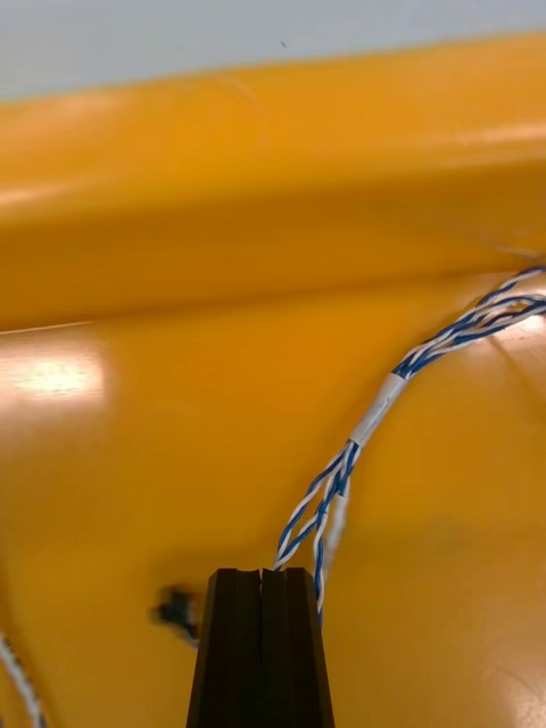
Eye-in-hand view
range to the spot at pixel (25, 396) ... 12.0 cm
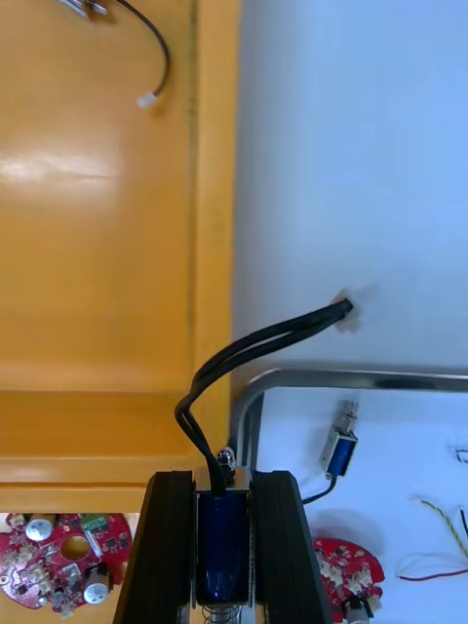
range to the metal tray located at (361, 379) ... 23.7 cm
